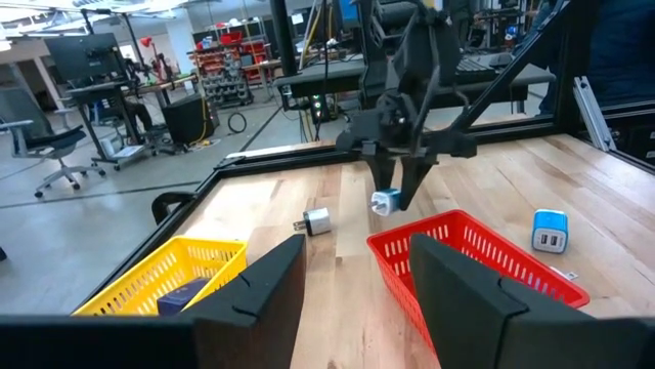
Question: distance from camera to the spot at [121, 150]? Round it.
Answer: 3.89 meters

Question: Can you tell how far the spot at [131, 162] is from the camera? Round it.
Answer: 4.10 meters

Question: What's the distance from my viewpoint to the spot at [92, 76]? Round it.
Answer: 3.56 meters

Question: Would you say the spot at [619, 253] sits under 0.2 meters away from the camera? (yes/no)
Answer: no

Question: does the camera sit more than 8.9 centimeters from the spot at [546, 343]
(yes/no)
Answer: no

